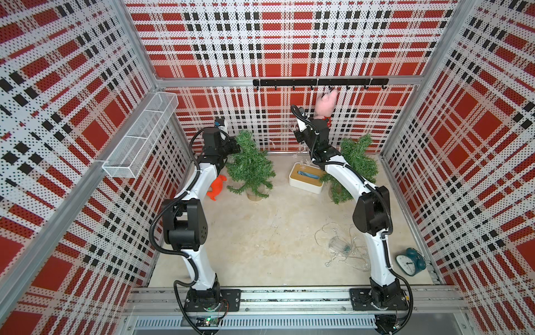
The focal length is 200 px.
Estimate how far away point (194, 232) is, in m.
0.517
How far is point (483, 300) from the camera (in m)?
0.676
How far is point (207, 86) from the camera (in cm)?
95.3
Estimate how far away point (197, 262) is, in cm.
56.7
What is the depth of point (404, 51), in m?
0.836
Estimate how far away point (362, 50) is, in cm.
83.4
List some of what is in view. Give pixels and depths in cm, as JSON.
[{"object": "teal alarm clock", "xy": [411, 262], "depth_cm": 77.0}]
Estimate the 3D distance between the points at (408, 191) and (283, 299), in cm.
81.0
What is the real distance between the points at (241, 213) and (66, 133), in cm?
66.0
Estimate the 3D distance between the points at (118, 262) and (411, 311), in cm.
101.9
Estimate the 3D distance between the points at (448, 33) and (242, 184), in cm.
99.9
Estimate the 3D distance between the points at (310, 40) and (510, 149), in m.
0.740
